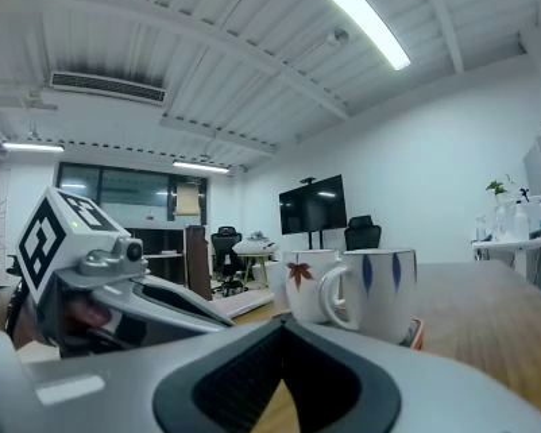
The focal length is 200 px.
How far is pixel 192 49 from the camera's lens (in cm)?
188.1

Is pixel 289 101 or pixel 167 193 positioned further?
pixel 167 193

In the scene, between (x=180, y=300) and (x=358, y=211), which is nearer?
(x=180, y=300)

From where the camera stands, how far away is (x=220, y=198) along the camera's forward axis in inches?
199.23

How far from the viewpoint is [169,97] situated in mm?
2670

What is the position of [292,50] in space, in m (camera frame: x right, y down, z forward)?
(0.223, -1.946, 1.990)

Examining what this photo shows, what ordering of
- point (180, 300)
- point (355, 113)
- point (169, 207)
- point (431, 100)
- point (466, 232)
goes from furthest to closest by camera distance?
point (169, 207) → point (355, 113) → point (431, 100) → point (466, 232) → point (180, 300)

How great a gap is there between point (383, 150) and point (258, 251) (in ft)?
7.563

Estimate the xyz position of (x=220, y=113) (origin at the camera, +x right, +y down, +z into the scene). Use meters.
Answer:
(-0.866, -1.751, 3.242)

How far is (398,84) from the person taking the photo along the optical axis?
2.317 meters

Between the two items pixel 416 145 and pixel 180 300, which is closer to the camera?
pixel 180 300

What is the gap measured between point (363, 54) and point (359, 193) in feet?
6.109

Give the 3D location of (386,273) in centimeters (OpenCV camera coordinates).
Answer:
(10.2, 5.0, 15.9)

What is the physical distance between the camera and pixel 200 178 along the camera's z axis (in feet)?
16.563

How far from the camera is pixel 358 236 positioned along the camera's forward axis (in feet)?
8.203

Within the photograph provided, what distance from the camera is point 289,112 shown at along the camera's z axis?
323.4cm

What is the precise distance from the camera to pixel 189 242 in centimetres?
200.4

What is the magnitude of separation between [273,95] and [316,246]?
246.3 cm

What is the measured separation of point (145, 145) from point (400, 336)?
16.526ft

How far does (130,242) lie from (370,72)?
316.4 centimetres

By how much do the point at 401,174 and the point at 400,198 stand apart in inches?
12.81

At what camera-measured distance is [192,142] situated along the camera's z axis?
4.068 meters

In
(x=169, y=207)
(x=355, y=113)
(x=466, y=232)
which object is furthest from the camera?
(x=169, y=207)
